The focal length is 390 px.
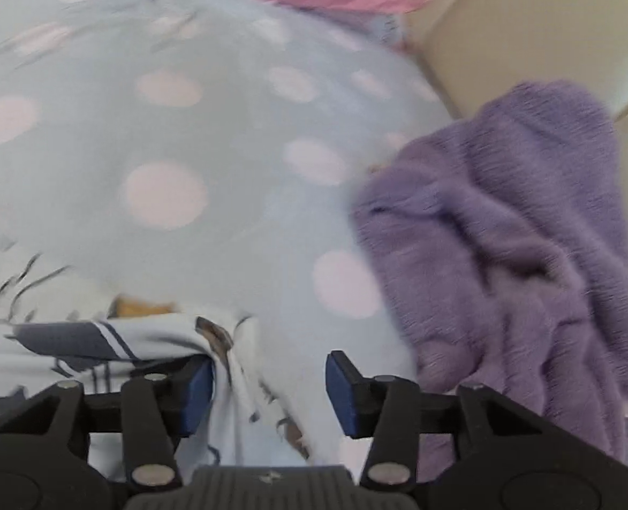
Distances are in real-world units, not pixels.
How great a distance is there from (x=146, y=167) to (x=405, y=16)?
31.19 inches

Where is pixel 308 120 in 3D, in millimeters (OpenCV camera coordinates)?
(-5, -167, 482)

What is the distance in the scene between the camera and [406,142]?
586mm

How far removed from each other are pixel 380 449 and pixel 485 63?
847 millimetres

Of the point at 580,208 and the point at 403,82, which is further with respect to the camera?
the point at 403,82

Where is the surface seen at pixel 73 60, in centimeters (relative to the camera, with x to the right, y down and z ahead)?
(-25.5, -21.5, 34.4)

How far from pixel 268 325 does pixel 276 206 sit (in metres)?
0.121

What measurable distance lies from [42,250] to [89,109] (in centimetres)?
16.1

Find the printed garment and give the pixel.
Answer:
(226,358)

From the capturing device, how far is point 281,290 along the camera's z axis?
0.330 metres

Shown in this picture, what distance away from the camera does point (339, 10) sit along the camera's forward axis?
0.734 m

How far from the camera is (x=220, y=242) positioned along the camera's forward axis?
32.3 centimetres

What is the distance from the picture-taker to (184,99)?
394mm

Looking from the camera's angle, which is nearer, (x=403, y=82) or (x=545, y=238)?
(x=545, y=238)

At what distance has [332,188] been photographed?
432mm

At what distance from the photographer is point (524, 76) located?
63.5 cm

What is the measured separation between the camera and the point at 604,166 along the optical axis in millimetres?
390

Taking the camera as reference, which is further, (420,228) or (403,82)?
(403,82)
